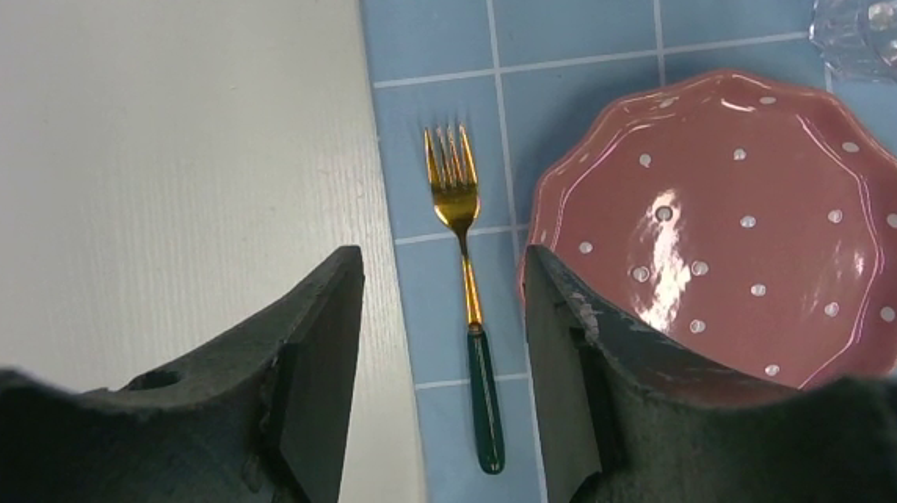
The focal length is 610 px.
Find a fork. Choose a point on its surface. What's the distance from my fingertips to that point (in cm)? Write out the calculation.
Where the fingertips would meet: at (440, 258), depth ≈ 14.9 cm
Fork: at (452, 179), depth ≈ 31.8 cm
Forward = object depth - fingertip depth = 31.8 - 14.9 = 16.9 cm
Right of the fingertips ≈ 0.4 cm
Down from the fingertips ≈ -1.9 cm
Total distance = sqrt(forward^2 + right^2 + down^2) = sqrt(16.9^2 + 0.4^2 + (-1.9)^2) = 17.0 cm
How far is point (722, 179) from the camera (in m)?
0.304
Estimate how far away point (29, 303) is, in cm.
33.9
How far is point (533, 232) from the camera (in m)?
0.298
